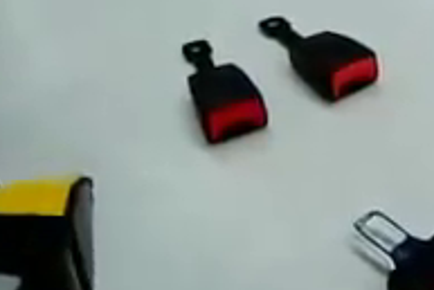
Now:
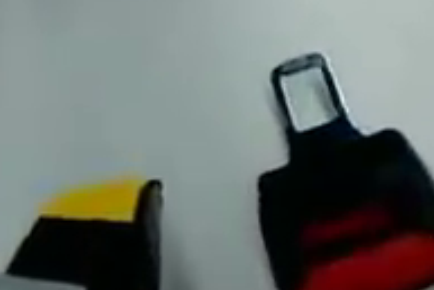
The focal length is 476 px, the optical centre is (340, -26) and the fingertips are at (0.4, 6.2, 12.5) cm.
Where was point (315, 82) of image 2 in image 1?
[382, 221]
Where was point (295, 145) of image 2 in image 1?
[395, 255]
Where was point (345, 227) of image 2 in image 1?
out of view
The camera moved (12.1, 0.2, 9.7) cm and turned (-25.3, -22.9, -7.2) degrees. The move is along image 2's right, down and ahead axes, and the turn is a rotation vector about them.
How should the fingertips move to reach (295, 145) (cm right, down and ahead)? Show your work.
Match in image 1: (395, 255)
Lens distortion: noticeable, but triangulation still works here
Corrected for the turn = (395, 255) rotated by (25.3, 22.9, 7.2) degrees = (562, 48)
Disparity in x = 562 - 295 = 267 px
Pixels from centre = 562 - 340 = 222 px
Depth = (focal length * move right - pixels from centre * move ahead) / disparity = (476 * 12.1 - 222 * 9.7) / 267 = (5759.6 - 2153.4) / 267 = 3606.2 / 267 = 13.5 cm
Right of the camera ≈ -1.3 cm
Down from the camera ≈ 5.1 cm
Offset = (right, down, depth) - fingertips = (-1.3, 5.1, 13.5) - (0.4, 6.2, 12.5) = (-1.7, -1.1, 1.0) cm
Between the fingers? maybe
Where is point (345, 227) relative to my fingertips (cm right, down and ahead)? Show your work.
Match in image 1: out of view, so can't triangulate
Depth by eye ≈ 10.9 cm
Right of the camera ≈ 0.1 cm
Down from the camera ≈ 6.4 cm
Offset = (right, down, depth) - fingertips = (0.1, 6.4, 10.9) - (0.4, 6.2, 12.5) = (-0.3, 0.2, -1.6) cm
Between the fingers? yes
